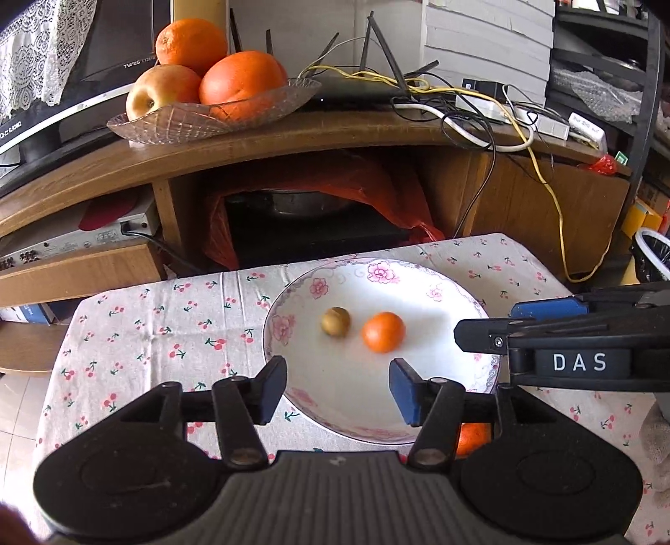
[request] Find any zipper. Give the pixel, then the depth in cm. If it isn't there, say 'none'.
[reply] none
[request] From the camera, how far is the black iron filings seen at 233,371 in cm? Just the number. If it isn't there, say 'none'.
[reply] none
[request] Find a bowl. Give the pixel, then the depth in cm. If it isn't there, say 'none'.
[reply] 469,302, 25.5 cm
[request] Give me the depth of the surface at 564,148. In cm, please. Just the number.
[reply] 36.7
